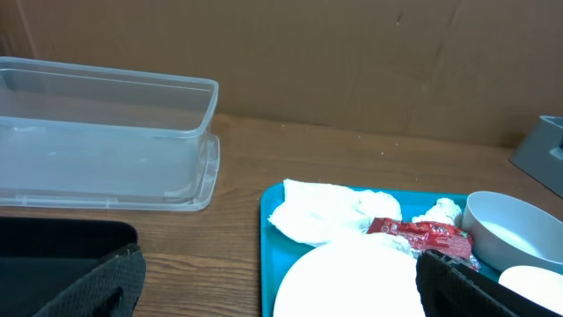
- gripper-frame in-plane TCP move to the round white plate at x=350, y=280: 6.7 cm right, 15.6 cm down
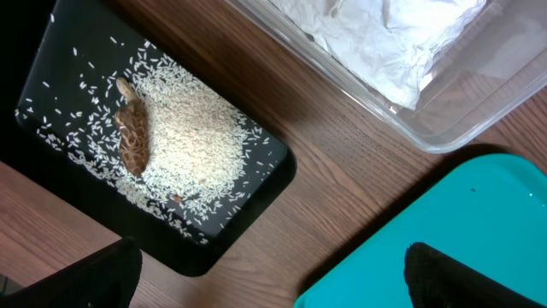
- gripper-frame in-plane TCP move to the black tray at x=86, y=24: 16.7 cm left, 6.9 cm up
